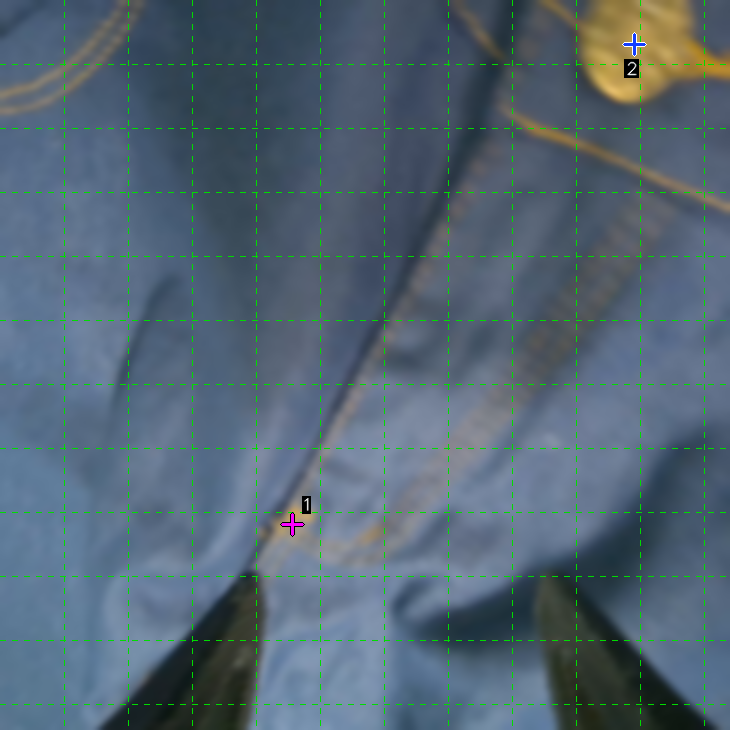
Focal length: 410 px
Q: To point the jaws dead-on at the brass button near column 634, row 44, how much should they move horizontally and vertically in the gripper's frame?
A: Aiming the tool tip at the brass button near column 634, row 44 without moving forward requires 5.4 centimetres right and 10.6 centimetres up.
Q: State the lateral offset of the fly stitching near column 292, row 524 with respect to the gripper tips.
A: With respect to the gripper tips, the lateral displacement of the fly stitching near column 292, row 524 is 4.1 centimetres left.
